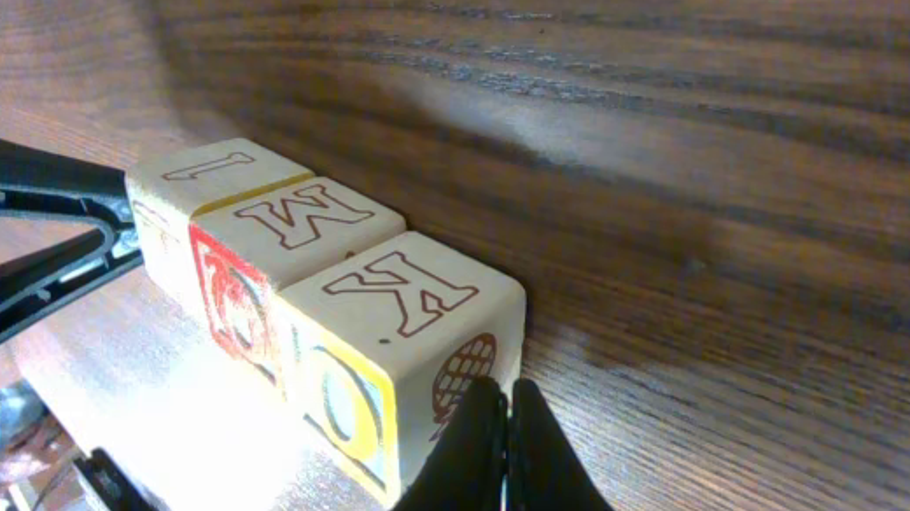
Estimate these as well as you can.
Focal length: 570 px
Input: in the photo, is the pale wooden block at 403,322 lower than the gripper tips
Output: no
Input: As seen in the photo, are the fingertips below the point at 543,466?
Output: no
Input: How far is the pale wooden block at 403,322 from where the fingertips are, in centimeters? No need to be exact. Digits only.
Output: 2
